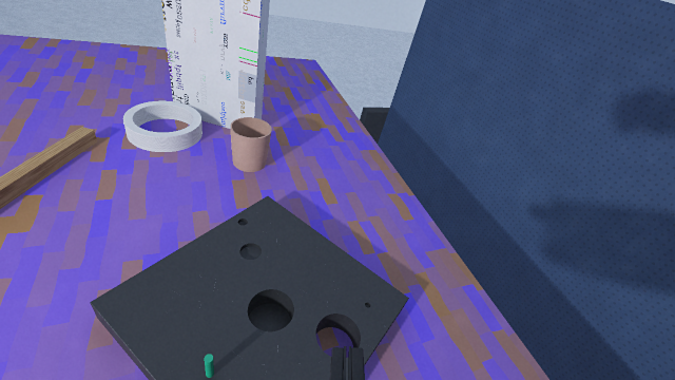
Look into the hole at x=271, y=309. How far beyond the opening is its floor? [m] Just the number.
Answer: 0.023
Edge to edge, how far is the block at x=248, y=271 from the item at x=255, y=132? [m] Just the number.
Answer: 0.073
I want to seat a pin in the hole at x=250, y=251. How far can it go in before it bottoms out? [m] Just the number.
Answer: 0.005
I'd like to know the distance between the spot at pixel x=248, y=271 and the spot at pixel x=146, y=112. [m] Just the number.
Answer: 0.320
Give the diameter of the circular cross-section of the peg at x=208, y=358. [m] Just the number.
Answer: 0.006
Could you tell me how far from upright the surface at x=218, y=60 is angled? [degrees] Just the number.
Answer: 0
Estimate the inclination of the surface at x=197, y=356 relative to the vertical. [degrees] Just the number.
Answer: 90
